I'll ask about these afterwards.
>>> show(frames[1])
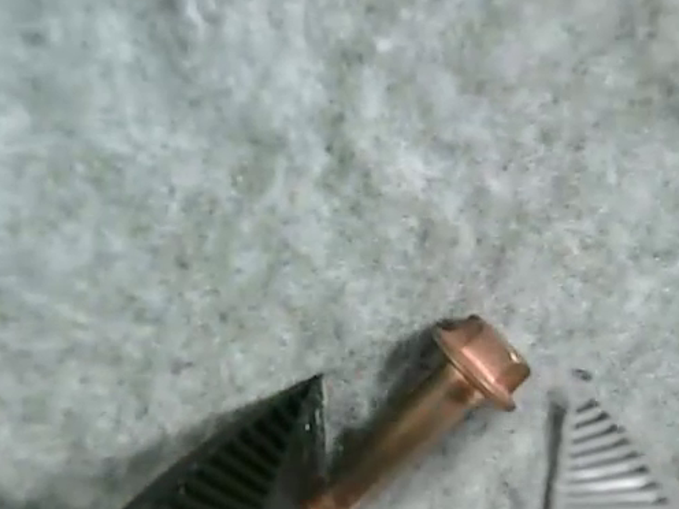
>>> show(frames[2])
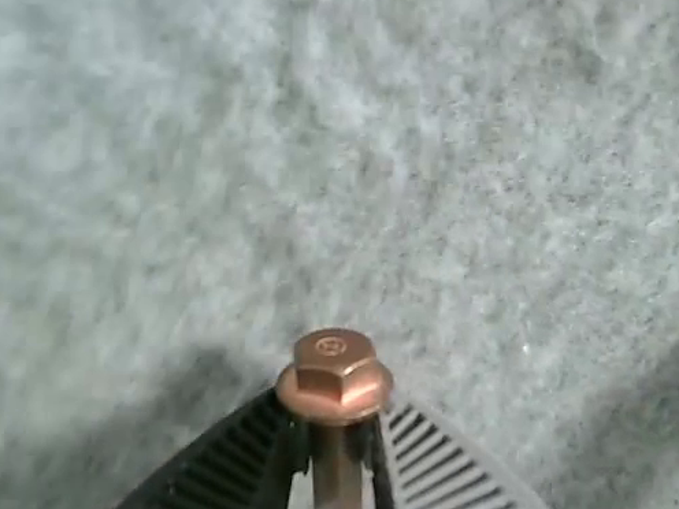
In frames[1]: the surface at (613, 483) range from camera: 0.086 meters.
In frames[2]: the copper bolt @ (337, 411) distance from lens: 0.108 meters.
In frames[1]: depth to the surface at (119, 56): 0.082 meters.
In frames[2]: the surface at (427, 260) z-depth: 0.142 meters.
